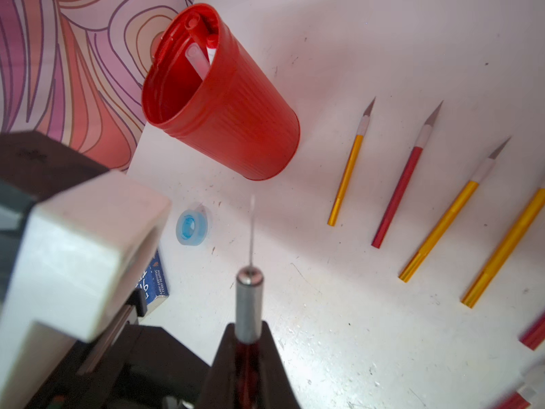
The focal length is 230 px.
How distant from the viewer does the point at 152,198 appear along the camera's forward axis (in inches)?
2.66

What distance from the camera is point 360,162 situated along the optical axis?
0.835 ft

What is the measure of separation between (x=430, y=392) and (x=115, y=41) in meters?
0.700

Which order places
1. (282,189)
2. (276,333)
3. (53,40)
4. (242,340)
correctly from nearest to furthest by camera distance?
(242,340) < (276,333) < (282,189) < (53,40)

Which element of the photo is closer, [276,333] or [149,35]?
[276,333]

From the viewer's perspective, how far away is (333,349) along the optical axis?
23.1 centimetres

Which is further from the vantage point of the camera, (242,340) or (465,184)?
(465,184)

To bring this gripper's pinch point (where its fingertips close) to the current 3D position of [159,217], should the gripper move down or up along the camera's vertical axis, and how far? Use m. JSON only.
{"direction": "up", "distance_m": 0.047}

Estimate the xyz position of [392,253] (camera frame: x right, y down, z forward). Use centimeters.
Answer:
(10.9, 4.2, 22.4)

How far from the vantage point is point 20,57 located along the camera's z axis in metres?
0.355

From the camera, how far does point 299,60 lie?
1.049 ft

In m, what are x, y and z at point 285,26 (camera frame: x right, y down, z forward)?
(0.017, -0.248, 0.346)

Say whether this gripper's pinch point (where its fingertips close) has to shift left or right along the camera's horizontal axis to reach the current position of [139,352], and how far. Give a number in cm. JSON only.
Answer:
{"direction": "left", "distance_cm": 4.8}

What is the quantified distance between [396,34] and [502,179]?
6.83 inches

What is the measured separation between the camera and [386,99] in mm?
255

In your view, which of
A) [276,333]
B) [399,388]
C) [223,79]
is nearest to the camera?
[223,79]

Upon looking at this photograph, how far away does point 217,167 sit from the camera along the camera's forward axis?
355 mm

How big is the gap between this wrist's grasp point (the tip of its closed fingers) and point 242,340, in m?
0.013

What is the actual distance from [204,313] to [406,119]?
324mm

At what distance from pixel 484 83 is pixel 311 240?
19.9 cm

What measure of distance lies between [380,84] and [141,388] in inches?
12.12

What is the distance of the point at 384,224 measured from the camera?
22.7 cm

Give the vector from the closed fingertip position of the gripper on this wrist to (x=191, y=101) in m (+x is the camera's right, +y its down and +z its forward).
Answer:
(-0.053, -0.123, 0.073)

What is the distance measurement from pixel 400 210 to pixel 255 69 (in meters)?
0.182

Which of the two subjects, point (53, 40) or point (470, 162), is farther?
point (53, 40)

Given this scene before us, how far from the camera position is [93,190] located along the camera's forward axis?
0.184ft

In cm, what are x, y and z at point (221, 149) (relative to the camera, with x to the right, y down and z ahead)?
(-5.2, -5.1, 22.3)
